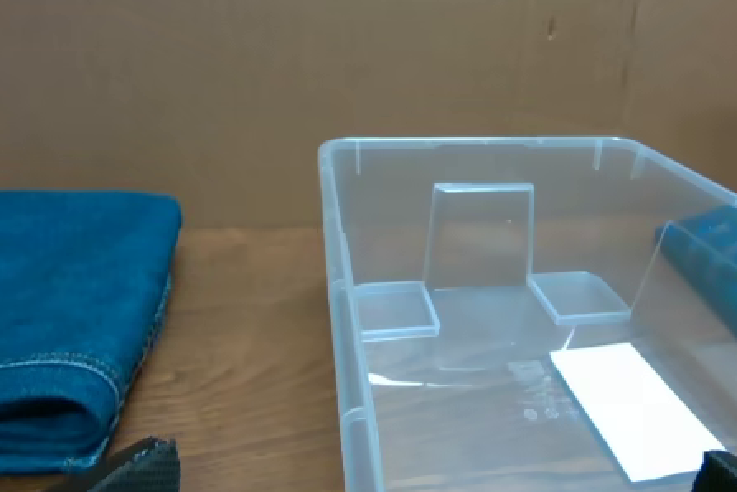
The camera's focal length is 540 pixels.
Measure the sideways offset of the white label at (x=657, y=438) from the jaws. -> right by 5.6 inches
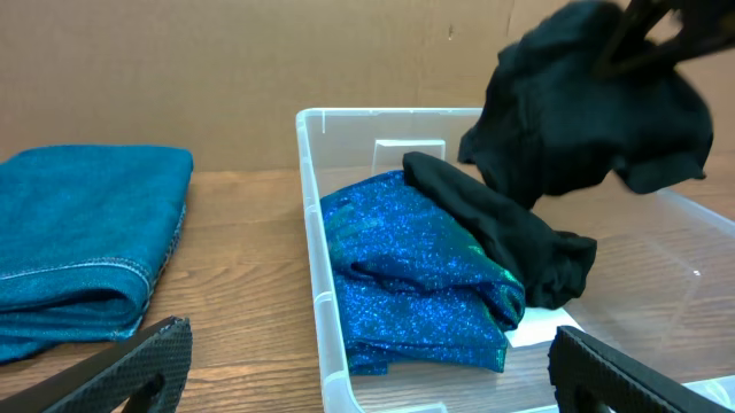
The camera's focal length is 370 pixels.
Measure the sideways offset of the black garment at (x=570, y=126) from the jaws. -> right by 6.0 inches
